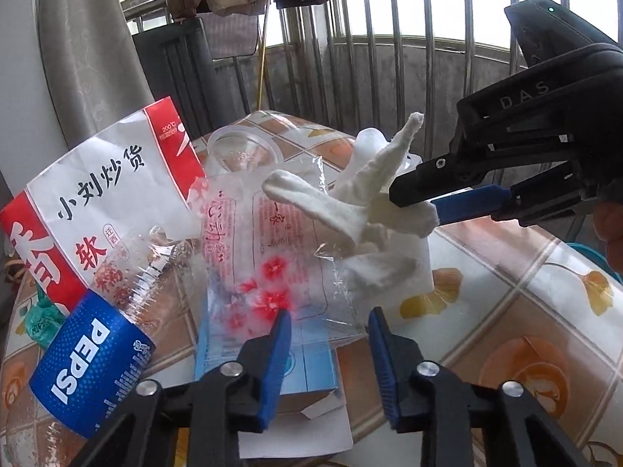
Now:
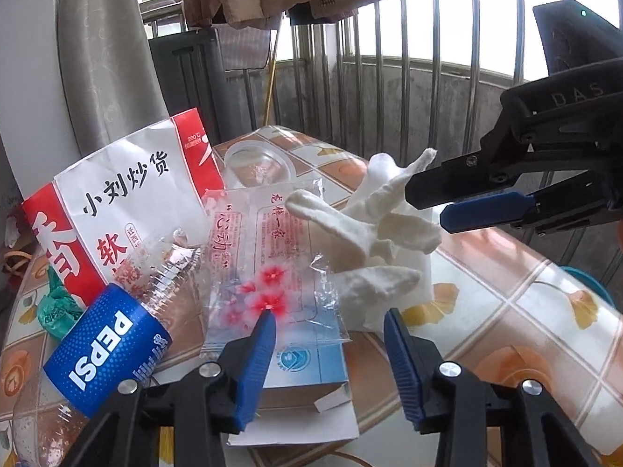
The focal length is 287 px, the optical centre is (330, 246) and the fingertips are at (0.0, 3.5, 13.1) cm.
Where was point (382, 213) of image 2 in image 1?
[372, 194]
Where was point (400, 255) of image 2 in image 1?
[393, 241]
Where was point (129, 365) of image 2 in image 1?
[110, 375]
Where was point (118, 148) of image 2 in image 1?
[89, 146]
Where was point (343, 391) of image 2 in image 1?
[334, 396]
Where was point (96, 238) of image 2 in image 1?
[74, 243]
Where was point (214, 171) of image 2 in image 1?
[194, 161]
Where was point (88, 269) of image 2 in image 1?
[69, 275]
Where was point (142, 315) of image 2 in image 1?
[118, 321]
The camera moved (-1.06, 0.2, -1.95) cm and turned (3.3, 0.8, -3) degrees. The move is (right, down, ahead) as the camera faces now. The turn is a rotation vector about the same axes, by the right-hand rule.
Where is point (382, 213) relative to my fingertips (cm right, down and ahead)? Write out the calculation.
Same point in image 1: (372, 194)
Lens distortion: small
Corrected for the turn = (372, 194) rotated by (-3.3, -0.8, 3) degrees = (370, 213)
Disparity in x = 370 - 382 = -12 px
Pixels from centre = 370 - 330 = 40 px
Depth = (focal length * move right - pixels from centre * move ahead) / disparity = (287 * (-1.06) - 40 * (-1.95)) / (-12) = (-304.22 - (-78)) / (-12) = -226.22 / (-12) = 18.9 cm
Right of the camera = (x - centre x) * depth / focal length = (382 - 330) * 18.9 / 287 = 3.4 cm
Down from the camera = (y - centre y) * depth / focal length = (213 - 246) * 18.9 / 287 = -2.2 cm
From the fingertips = (right, down, depth) - fingertips = (3.4, -2.2, 18.9) - (0.0, 3.5, 13.1) = (3.4, -5.7, 5.8) cm
If I closed now, would that point be between the fingertips? no
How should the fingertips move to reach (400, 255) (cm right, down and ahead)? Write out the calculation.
Same point in image 1: (393, 241)
Lens distortion: too large to triangulate
Estimated depth: about 17.3 cm
Right of the camera = (x - centre x) * depth / focal length = (400 - 330) * 17.3 / 287 = 4.2 cm
Down from the camera = (y - centre y) * depth / focal length = (255 - 246) * 17.3 / 287 = 0.5 cm
From the fingertips = (right, down, depth) - fingertips = (4.2, 0.5, 17.3) - (0.0, 3.5, 13.1) = (4.2, -3.0, 4.2) cm
If I closed now, would that point be between the fingertips? no
